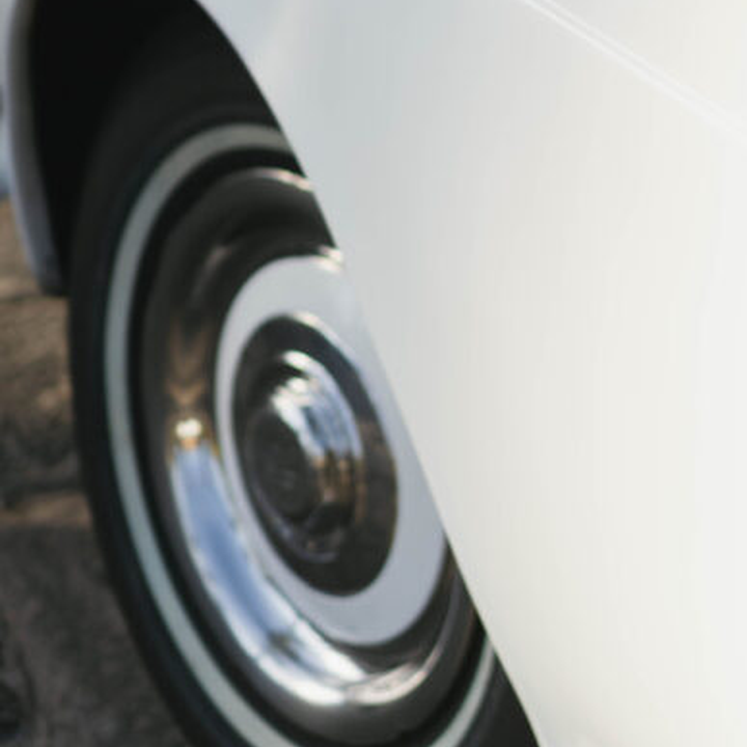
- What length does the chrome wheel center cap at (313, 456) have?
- 0.19 m
